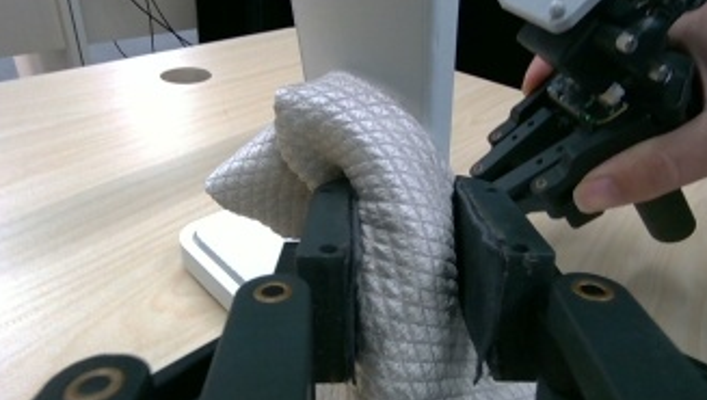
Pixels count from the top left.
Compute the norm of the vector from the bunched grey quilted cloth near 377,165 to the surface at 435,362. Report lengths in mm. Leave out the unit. 39
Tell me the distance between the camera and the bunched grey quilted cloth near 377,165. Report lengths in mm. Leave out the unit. 93
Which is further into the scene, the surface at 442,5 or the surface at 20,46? surface at 20,46
